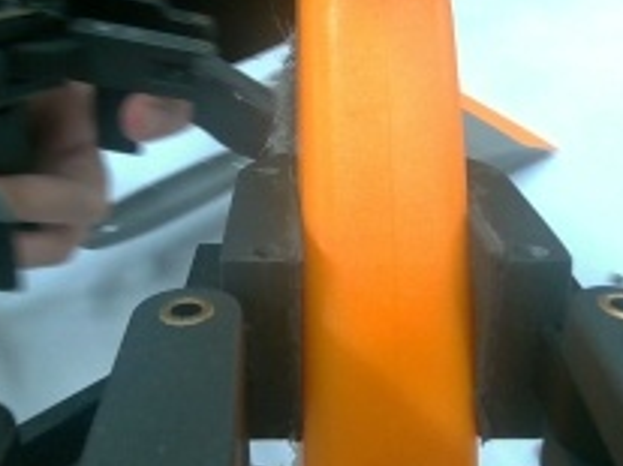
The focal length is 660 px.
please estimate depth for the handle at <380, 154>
0.073 m
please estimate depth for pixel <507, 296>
0.076 m
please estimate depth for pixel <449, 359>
0.080 m
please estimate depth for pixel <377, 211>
0.074 m
